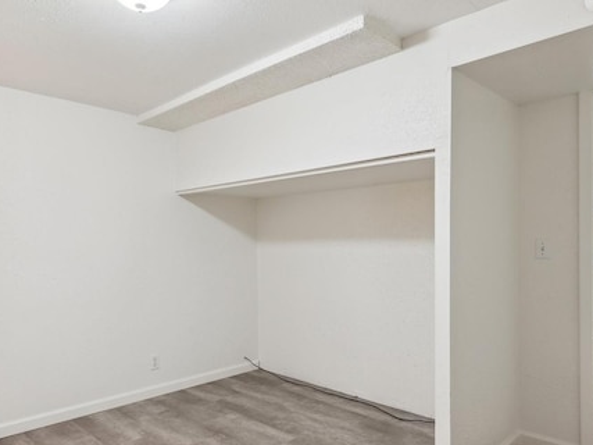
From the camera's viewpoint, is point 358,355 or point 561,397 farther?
point 358,355

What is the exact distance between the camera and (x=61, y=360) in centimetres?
326

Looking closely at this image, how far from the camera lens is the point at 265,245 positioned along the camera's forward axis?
465cm

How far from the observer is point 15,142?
10.2ft

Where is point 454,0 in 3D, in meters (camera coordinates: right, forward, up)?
(0.74, 2.19, 1.04)

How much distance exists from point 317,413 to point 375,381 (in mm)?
578

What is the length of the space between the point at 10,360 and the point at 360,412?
2.61 meters

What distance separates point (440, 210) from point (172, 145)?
105 inches

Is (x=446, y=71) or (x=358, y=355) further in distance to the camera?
(x=358, y=355)

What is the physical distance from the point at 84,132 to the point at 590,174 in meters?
3.53

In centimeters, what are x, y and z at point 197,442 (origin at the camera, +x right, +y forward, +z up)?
(-66, 289, -147)

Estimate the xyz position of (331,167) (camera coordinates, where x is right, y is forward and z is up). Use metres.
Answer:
(0.21, 2.85, 0.34)

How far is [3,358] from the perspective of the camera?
2.98m

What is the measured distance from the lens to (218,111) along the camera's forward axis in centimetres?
360

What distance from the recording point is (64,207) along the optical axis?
3.33 meters

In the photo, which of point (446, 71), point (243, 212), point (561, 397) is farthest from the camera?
point (243, 212)

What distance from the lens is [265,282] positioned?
4646mm

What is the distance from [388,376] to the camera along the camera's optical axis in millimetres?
3598

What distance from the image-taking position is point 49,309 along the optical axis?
3215 millimetres

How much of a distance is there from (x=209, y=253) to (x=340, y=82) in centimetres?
219

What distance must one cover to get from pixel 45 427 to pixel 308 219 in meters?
2.74

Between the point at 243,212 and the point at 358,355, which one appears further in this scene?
the point at 243,212

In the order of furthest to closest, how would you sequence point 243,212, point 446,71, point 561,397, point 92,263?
point 243,212
point 92,263
point 561,397
point 446,71
